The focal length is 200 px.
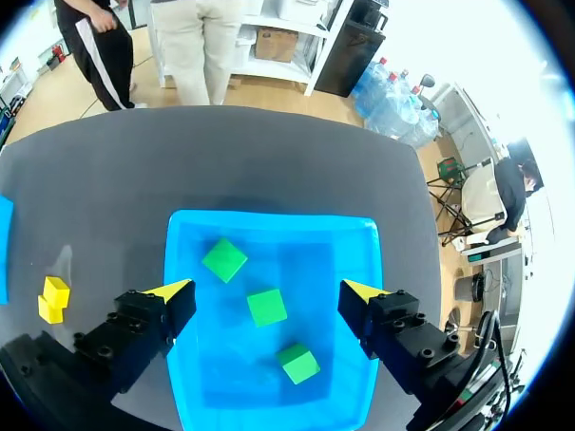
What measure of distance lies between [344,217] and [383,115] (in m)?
1.325

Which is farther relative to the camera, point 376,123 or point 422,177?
point 376,123

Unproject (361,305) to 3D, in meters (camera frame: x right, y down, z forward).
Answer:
(0.036, 0.043, 0.086)

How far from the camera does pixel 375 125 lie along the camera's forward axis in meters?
1.222

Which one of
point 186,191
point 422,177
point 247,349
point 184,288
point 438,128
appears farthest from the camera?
point 438,128

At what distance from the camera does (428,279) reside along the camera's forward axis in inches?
10.02

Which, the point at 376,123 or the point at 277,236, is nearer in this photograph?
the point at 277,236

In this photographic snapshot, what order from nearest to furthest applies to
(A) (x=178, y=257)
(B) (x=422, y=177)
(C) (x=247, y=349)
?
(A) (x=178, y=257) → (C) (x=247, y=349) → (B) (x=422, y=177)

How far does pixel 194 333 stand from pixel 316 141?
0.906ft

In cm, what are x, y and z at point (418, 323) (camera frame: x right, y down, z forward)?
(5.6, 4.5, 6.2)

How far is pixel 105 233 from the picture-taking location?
6.44 inches

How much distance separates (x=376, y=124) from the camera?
3.973ft

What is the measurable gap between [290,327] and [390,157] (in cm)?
29.4

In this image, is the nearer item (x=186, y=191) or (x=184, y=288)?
(x=184, y=288)

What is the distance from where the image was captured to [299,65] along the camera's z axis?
3.792ft

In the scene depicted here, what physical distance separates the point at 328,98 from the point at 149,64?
1.590 meters

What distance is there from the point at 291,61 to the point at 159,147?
141.6cm

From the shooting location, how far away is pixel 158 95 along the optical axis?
1001 millimetres

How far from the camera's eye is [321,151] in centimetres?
26.1

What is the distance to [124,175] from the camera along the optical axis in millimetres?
188

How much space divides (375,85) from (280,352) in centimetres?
150.4

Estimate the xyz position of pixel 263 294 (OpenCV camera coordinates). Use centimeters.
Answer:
(-1.9, 6.6, 15.7)

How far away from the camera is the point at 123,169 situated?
7.42 inches
